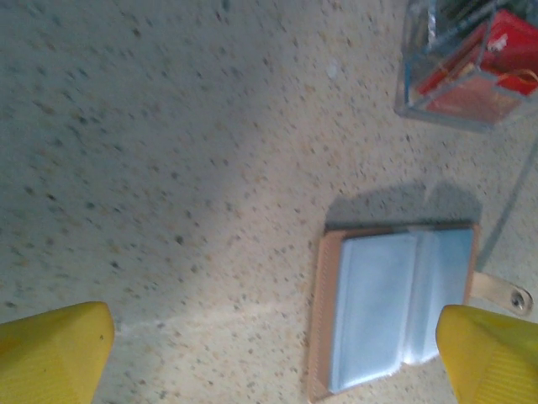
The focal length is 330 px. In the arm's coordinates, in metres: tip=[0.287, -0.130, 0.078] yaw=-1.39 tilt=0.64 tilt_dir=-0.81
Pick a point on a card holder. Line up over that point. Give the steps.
Card holder: pixel (395, 311)
Going straight down, the gripper lands at: (196, 258)
Offset right in the picture ~ 0.125 m
Offset up in the picture ~ -0.053 m
Picture right, in the arm's axes = (cos(yaw), sin(yaw)) = (cos(-1.39), sin(-1.39)) = (0.180, -0.984)
Picture up, in the arm's axes = (-sin(yaw), cos(yaw)) = (0.984, 0.180)
Move = offset right * picture right + offset up * picture up = 0.125 * (0.180, -0.984) + (-0.053) * (0.984, 0.180) = (-0.030, -0.133) m
New position = tip + move = (0.287, -0.130) + (-0.030, -0.133) = (0.257, -0.263) m
Length of the move = sqrt((-0.030)**2 + (-0.133)**2) = 0.136 m
Lined up before the move (within 0.02 m)? 0.136 >= 0.02, so no
